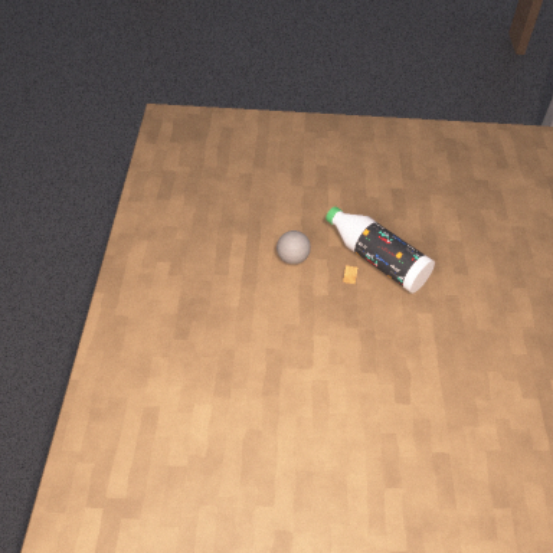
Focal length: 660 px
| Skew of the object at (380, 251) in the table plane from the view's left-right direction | 45 deg |
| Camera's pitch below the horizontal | 51 deg |
